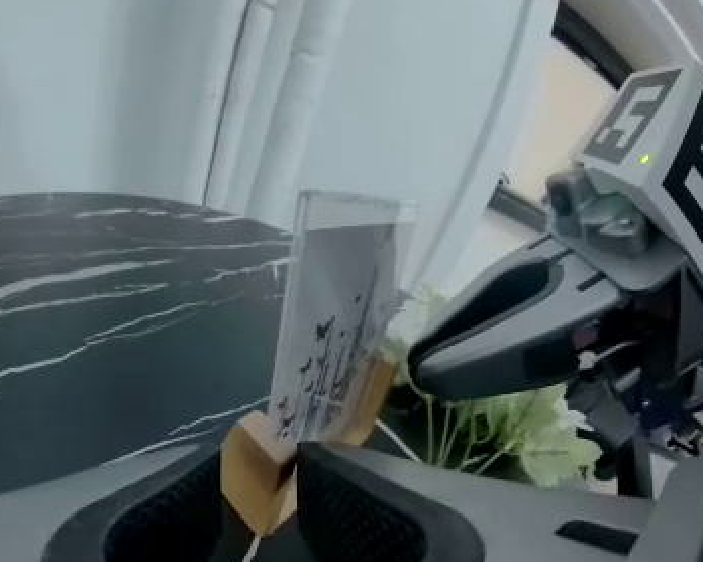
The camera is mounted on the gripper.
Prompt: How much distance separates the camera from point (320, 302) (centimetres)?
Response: Around 10.6 centimeters

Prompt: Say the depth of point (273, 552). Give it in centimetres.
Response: Around 10.6 centimeters

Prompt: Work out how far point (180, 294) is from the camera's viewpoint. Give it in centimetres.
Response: Around 23.0 centimeters

